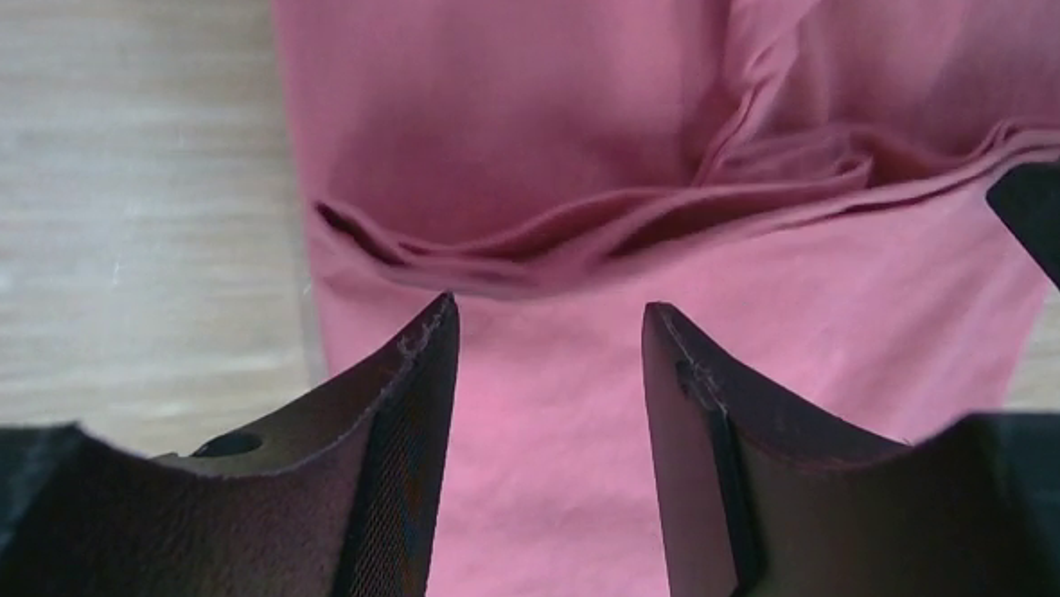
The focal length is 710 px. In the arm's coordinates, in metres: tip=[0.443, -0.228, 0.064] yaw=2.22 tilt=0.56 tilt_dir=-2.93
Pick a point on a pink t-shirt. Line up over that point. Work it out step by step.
Pink t-shirt: pixel (706, 49)
Going straight down, the gripper lands at: (525, 254)
Offset right in the picture ~ 0.051 m
Offset up in the picture ~ 0.048 m
Picture right, in the arm's axes = (cos(yaw), sin(yaw)) = (cos(2.22), sin(2.22)) = (-0.605, 0.797)
Picture up, in the arm's axes = (-sin(yaw), cos(yaw)) = (-0.797, -0.605)
Move = offset right * picture right + offset up * picture up = 0.051 * (-0.605, 0.797) + 0.048 * (-0.797, -0.605) = (-0.069, 0.012) m
Goal = tip + move = (0.443, -0.228) + (-0.069, 0.012) = (0.374, -0.216) m
Length of the move = sqrt((-0.069)**2 + 0.012**2) = 0.070 m
Lined up to begin with (within 0.02 m)? 0.070 >= 0.02, so no
